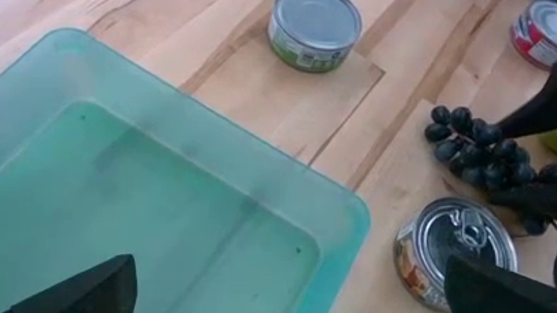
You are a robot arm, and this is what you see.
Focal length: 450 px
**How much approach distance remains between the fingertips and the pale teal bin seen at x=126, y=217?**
Approximately 204 millimetres.

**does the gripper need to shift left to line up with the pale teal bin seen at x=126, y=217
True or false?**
True.

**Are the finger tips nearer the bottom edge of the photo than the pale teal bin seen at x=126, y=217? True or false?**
True.

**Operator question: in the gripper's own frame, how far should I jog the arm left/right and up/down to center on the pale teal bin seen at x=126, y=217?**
Left by 104 millimetres / down by 73 millimetres.

